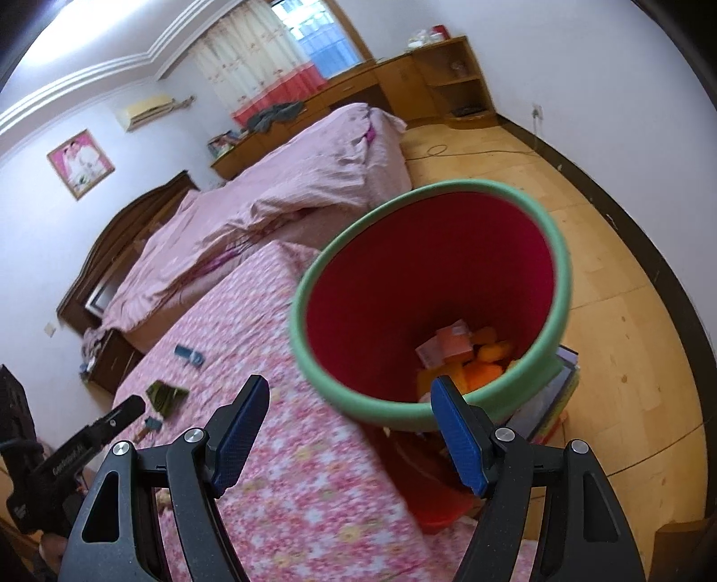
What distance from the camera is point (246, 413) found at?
8.9cm

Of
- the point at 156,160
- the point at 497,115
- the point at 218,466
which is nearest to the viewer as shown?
the point at 218,466

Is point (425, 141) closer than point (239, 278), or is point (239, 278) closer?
point (239, 278)

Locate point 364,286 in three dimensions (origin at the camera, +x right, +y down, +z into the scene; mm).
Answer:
(14, -24, 331)

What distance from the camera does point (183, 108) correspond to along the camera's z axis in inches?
98.09

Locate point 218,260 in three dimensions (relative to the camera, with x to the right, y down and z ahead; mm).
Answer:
(-484, -167, 914)

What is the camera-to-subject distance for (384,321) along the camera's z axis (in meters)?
0.373

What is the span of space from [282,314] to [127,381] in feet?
1.670

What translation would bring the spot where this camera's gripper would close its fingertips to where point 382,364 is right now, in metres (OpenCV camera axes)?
(0.041, 0.044, 0.244)

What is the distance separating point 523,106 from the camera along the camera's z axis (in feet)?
3.466

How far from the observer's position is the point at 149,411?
33.3cm

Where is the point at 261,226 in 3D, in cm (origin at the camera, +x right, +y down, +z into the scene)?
(-27.7, -24.4, 79.0)

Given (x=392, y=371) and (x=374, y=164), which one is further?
(x=374, y=164)

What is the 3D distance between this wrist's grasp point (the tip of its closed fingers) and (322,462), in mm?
81

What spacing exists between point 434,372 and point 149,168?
10.666ft

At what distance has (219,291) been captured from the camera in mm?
450

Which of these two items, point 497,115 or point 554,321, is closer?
point 554,321

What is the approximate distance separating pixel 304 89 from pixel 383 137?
7.162 ft

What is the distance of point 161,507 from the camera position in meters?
0.189

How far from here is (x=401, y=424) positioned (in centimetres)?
16.1

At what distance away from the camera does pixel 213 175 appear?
2.974 metres

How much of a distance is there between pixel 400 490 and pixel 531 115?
5.780 feet

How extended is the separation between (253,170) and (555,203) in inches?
76.94

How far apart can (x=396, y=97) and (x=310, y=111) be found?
917 millimetres

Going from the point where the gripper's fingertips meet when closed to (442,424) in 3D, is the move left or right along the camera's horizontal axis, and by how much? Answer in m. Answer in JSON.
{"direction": "right", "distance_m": 0.033}

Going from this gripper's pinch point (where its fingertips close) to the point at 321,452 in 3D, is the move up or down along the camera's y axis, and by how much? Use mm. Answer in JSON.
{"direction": "down", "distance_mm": 64}

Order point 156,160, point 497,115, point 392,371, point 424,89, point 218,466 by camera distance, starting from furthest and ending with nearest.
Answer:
1. point 156,160
2. point 424,89
3. point 497,115
4. point 392,371
5. point 218,466
